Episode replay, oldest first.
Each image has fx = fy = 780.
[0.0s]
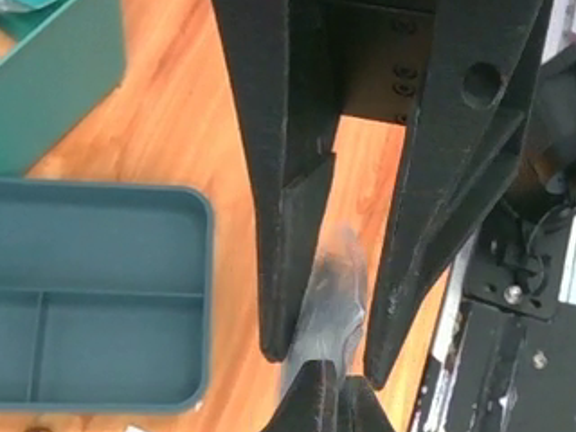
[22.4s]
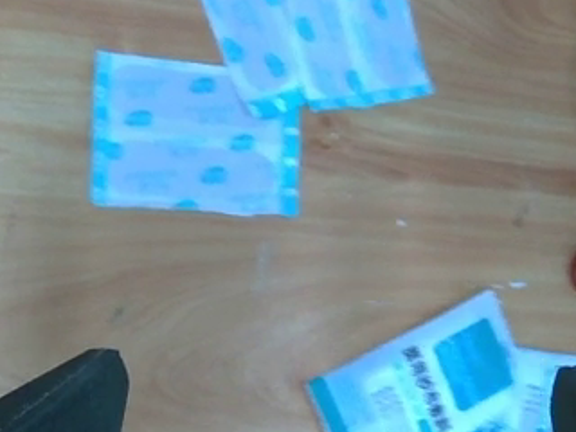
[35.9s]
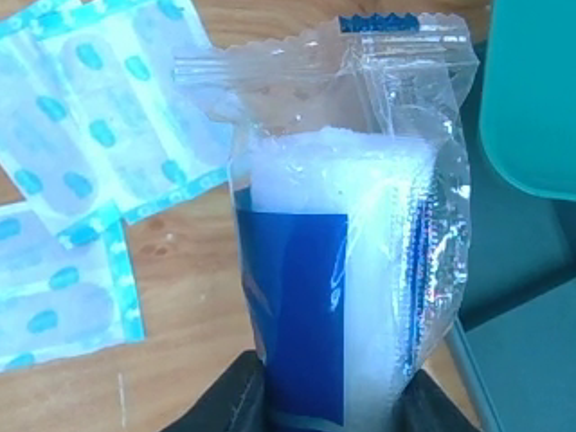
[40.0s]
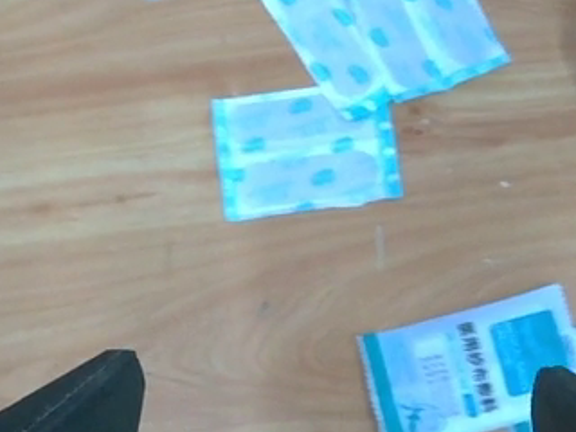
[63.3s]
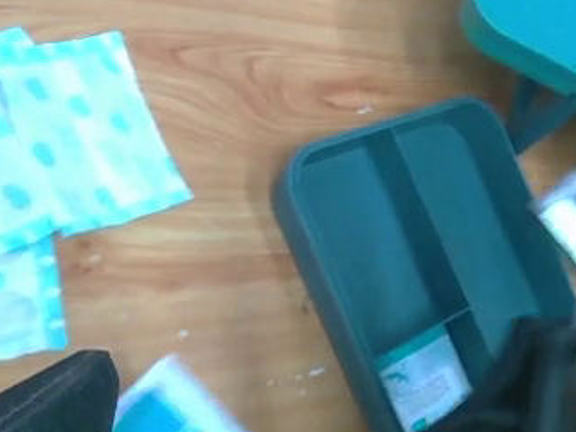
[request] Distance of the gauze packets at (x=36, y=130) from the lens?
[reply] 13.5 inches
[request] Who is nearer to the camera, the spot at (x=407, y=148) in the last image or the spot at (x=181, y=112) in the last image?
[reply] The spot at (x=181, y=112) in the last image
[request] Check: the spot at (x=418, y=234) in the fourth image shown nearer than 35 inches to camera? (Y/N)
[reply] Y
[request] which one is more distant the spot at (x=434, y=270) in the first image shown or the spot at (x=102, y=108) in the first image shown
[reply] The spot at (x=102, y=108) in the first image shown
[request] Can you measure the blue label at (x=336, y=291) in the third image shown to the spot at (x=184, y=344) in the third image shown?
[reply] 8.4 inches
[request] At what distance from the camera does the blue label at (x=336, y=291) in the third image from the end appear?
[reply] 4.6 inches
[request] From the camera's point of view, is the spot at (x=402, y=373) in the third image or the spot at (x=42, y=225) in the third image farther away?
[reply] The spot at (x=42, y=225) in the third image
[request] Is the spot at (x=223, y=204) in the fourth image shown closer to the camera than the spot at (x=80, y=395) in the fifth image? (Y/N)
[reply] N
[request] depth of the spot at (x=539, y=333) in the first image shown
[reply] 21.8 inches
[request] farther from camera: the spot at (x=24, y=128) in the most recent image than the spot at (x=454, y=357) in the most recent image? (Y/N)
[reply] N
